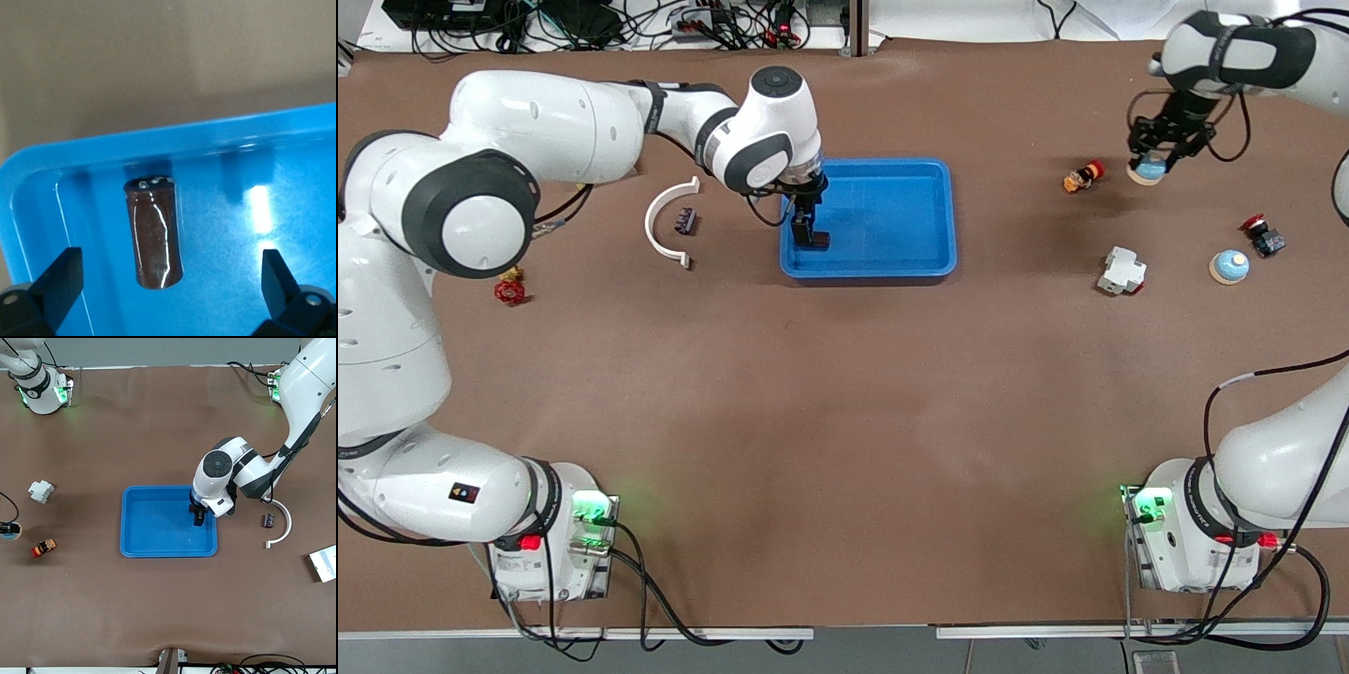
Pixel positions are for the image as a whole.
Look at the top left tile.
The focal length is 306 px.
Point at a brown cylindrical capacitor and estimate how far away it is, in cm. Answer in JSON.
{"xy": [153, 231], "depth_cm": 16.8}
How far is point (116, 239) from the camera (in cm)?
20.0
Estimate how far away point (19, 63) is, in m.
0.180
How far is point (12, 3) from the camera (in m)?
0.173
